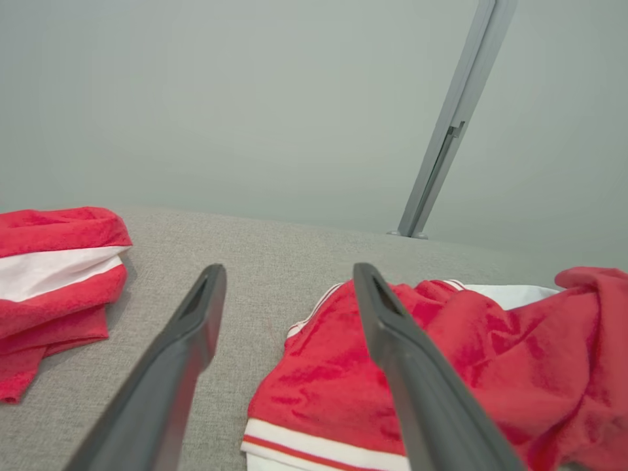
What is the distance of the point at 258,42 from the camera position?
1.847ft

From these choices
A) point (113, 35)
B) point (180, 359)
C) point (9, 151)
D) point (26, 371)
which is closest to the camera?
point (180, 359)

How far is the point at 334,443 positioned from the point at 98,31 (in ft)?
2.311

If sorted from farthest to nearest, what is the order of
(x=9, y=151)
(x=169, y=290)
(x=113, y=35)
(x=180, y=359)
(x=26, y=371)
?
(x=9, y=151), (x=113, y=35), (x=169, y=290), (x=26, y=371), (x=180, y=359)

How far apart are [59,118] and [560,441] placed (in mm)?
831

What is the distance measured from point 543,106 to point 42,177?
1.058 m

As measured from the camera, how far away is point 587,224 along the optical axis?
2.663 ft

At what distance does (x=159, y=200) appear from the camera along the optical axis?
0.692 meters

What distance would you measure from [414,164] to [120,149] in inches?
24.22

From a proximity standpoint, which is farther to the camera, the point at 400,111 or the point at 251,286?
the point at 400,111

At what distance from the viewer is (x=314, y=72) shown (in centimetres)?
59.7

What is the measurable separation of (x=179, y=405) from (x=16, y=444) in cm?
17.4

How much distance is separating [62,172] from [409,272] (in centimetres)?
71.5

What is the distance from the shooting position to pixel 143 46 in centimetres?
54.6

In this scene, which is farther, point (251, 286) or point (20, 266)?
point (251, 286)

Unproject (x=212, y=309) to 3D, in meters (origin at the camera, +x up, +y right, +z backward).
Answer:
(-0.020, -0.027, -0.086)

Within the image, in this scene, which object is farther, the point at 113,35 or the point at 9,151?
the point at 9,151

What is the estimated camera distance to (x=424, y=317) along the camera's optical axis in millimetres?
251

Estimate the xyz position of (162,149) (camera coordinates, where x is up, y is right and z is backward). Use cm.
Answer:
(17.5, -30.9, -64.1)

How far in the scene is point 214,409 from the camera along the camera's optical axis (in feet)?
0.629

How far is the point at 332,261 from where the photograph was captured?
359 mm

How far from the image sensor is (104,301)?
0.702 feet

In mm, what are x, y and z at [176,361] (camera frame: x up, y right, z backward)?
(-27, -30, -69)
